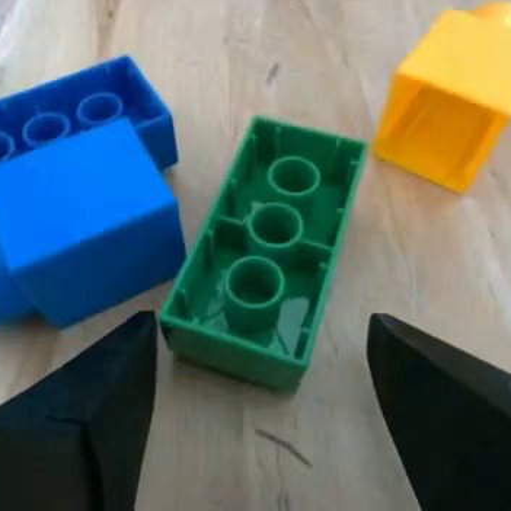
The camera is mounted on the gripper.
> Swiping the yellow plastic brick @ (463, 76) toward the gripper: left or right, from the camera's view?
left
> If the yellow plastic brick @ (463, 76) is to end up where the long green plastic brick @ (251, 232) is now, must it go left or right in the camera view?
left
